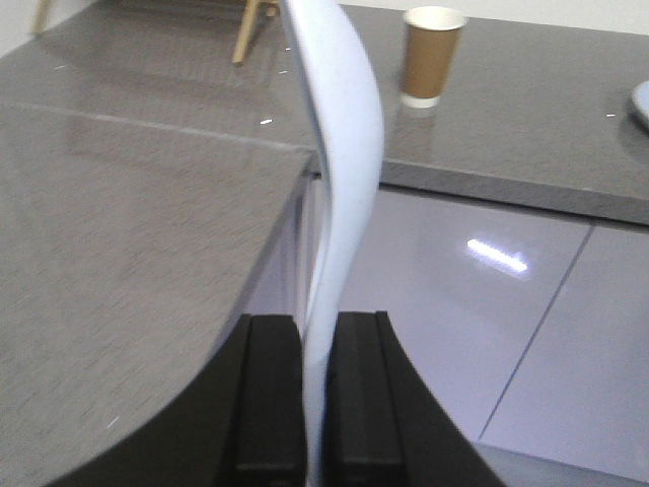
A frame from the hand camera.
### Find the distance between the point at <286, 19> and the camera. Measure in m. Format: JSON
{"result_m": 0.102}

### Is the gap between the camera and the point at <372, 348> smaller than 0.18 metres? Format: JSON
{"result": true}

### What's the z-distance of the point at <501, 280> from the camera, in m? Format: JSON
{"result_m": 0.810}

### Would you say the point at <414, 314> or the point at <284, 324> is farther from the camera? Format: JSON
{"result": "point at <414, 314>"}

### Determine the distance from the point at <372, 348> to the point at <414, 314>. Measure in m. Format: JSON
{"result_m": 0.834}

### I need to know if the point at <344, 329> is closer than 0.08 metres to the camera. Format: JSON
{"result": false}

### So how far is the point at <286, 19> from the point at <501, 280>, in m? Format: JSON
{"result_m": 0.784}

